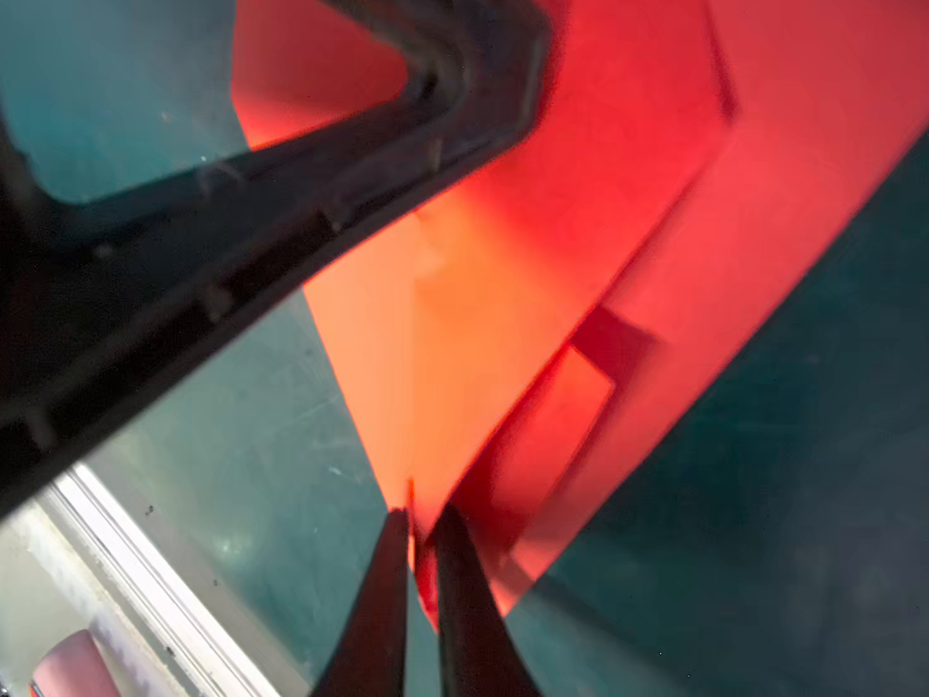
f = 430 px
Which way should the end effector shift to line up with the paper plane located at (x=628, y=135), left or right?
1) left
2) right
2) right

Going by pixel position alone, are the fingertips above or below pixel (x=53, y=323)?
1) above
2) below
2) below

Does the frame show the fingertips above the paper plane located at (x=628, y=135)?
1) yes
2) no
2) no

